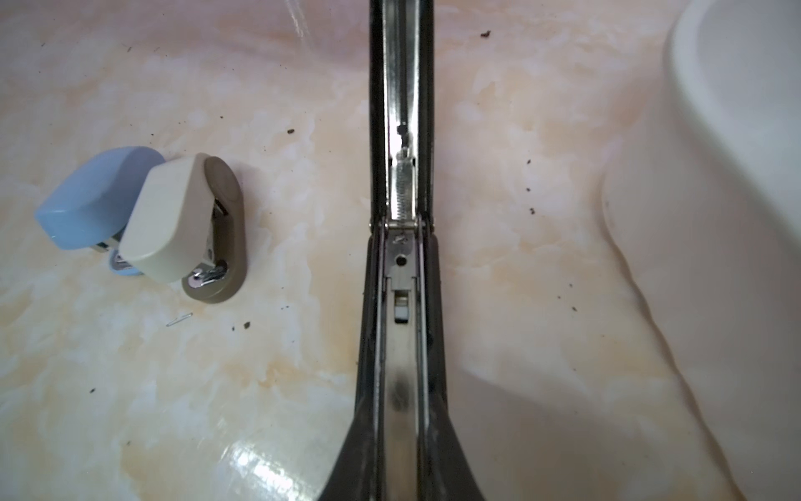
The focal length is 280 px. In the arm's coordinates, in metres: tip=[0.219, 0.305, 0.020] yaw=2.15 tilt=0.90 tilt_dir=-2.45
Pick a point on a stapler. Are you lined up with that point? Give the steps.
Stapler: at (182, 242)
Spot straight below the gripper: (400, 408)
Offset right in the picture ≈ -0.079 m
Offset up in the picture ≈ 0.054 m
Picture right, in the arm's axes = (cos(yaw), sin(yaw)) = (cos(2.15), sin(2.15)) = (-0.547, 0.837)
Picture up, in the arm's axes = (-sin(yaw), cos(yaw)) = (-0.837, -0.547)
Move = offset right × picture right + offset up × picture up = -0.079 × (-0.547, 0.837) + 0.054 × (-0.837, -0.547) = (-0.002, -0.096) m
Goal = tip + move = (0.219, 0.305) + (-0.002, -0.096) = (0.217, 0.209) m
Distance to move = √((-0.002)² + (-0.096)²) = 0.096 m
Lined up (within 0.02 m)? 0.096 ≥ 0.02, so no
